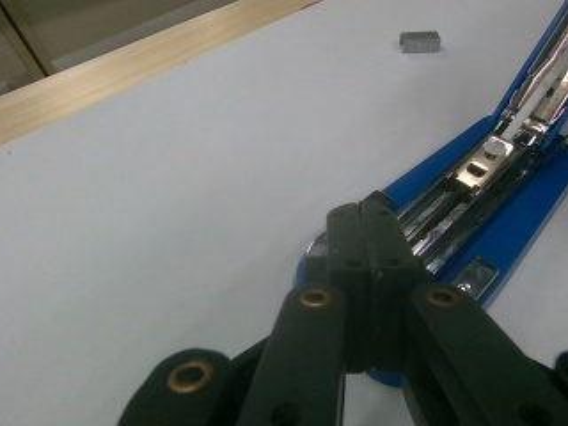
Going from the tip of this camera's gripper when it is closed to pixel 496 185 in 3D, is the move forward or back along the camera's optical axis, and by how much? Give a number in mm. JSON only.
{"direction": "forward", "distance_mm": 18}

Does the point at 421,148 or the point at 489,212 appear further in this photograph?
the point at 421,148

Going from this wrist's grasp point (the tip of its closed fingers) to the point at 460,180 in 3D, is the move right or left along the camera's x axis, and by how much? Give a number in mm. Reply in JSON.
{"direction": "right", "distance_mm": 41}

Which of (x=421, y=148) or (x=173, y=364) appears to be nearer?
(x=173, y=364)

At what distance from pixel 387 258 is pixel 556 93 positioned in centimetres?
12.1

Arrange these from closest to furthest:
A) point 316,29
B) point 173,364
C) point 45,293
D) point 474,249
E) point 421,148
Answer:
point 173,364 → point 474,249 → point 45,293 → point 421,148 → point 316,29

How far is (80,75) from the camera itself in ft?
1.002

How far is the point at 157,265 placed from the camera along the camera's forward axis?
157 mm

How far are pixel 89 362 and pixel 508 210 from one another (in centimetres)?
15.8

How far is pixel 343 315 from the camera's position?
0.222ft

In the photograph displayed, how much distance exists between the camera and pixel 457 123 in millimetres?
193

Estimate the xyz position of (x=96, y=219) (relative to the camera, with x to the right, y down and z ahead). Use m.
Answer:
(-0.081, 0.003, 0.176)

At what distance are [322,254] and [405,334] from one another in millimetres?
42

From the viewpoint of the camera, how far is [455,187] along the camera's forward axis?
0.127 meters

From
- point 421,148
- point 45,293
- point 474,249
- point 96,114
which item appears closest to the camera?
point 474,249

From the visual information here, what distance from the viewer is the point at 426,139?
0.187 metres

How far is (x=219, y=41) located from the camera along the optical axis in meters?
0.321

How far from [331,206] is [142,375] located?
0.094 metres

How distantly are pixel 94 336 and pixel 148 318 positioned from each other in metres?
0.018

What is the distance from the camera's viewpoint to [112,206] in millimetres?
180

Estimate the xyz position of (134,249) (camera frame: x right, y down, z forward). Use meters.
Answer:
(-0.061, 0.015, 0.163)

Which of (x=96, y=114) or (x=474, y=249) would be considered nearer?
(x=474, y=249)

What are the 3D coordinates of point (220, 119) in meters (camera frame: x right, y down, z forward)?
(-0.034, -0.051, 0.214)

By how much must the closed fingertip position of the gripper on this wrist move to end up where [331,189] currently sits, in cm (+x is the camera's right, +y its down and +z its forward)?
(0.1, -1.8, 6.1)

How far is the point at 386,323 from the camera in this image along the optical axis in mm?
78

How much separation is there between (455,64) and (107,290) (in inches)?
8.79

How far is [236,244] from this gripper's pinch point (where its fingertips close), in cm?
6.1
